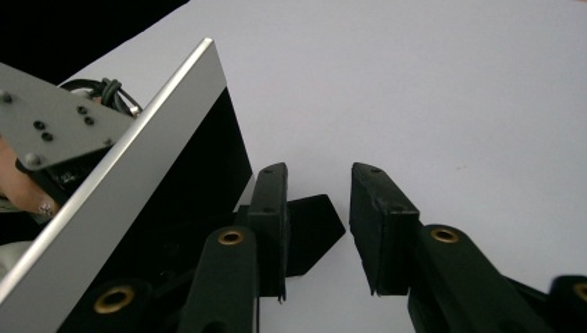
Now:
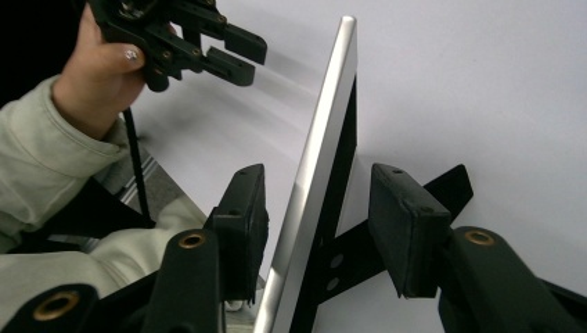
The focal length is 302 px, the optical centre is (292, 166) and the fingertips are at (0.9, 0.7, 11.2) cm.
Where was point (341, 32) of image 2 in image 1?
[200, 47]
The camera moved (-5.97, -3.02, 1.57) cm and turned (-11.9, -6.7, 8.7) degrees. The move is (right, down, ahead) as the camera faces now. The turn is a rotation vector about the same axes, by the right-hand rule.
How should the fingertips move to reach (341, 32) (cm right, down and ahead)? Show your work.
Same point in image 1: (200, 47)
Lens distortion: small
Corrected for the turn = (200, 47) rotated by (11.9, 6.7, -8.7) degrees = (207, -13)
Parallax in x = 207 - 341 = -134 px
Pixels from centre = 207 - 292 = -85 px
Depth = (focal length * move right - pixels from centre * move ahead) / parallax = (302 * (-5.97) - (-85) * 1.57) / (-134) = (-1802.94 - (-133.45)) / (-134) = -1669.49 / (-134) = 12.5 cm
Right of the camera = (x - centre x) * depth / focal length = (341 - 292) * 12.5 / 302 = 2.0 cm
Down from the camera = (y - centre y) * depth / focal length = (32 - 166) * 12.5 / 302 = -5.5 cm
Offset = (right, down, depth) - fingertips = (2.0, -5.5, 12.5) - (0.9, 0.7, 11.2) = (1.1, -6.2, 1.3) cm
Is that point where the fingertips would close? no
